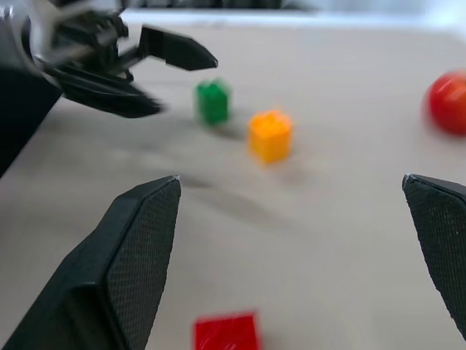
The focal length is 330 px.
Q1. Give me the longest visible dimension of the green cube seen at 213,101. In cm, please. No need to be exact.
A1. 5 cm

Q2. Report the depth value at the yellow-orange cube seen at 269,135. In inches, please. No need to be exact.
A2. 12 in

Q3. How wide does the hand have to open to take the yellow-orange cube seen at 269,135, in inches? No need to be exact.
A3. 2 in

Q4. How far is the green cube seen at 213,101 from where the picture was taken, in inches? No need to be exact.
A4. 14 in

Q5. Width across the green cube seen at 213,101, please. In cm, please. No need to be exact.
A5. 4 cm

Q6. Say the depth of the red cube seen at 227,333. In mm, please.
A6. 149 mm

